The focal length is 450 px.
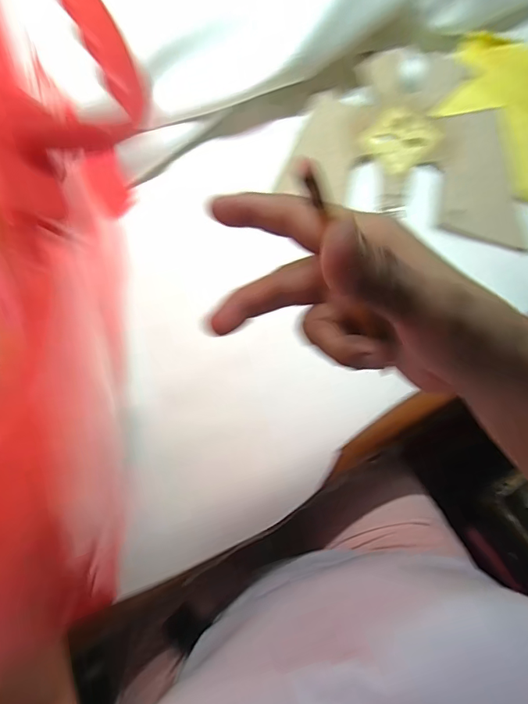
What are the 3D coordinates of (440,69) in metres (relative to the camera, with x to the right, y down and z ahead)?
(0.192, -0.306, 0.488)

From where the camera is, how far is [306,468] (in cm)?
38.8

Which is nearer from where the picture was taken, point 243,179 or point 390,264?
point 390,264

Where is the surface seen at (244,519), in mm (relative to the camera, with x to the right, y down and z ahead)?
(-17, 141, 378)

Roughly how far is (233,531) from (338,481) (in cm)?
13.0

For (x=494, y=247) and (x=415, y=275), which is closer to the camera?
(x=415, y=275)

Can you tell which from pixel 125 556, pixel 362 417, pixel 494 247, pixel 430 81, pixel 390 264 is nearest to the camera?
pixel 390 264

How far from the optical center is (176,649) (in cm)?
43.3

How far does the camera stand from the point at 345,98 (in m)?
0.494

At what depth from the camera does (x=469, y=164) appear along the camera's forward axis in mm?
456

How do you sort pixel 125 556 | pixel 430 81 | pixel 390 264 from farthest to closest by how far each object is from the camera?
1. pixel 430 81
2. pixel 125 556
3. pixel 390 264

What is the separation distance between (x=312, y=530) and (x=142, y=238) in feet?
1.227

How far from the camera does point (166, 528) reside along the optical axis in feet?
1.193

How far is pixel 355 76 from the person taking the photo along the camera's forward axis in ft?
1.634

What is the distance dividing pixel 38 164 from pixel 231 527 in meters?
0.321

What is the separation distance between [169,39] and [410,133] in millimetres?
256

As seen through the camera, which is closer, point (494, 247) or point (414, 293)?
point (414, 293)

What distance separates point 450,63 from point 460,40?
3.5cm

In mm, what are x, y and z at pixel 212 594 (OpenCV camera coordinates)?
(-53, 251, 466)

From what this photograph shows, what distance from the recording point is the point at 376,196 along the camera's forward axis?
475 millimetres

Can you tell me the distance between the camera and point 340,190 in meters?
0.477

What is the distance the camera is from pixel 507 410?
22.0cm

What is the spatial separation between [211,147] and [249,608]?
0.438m
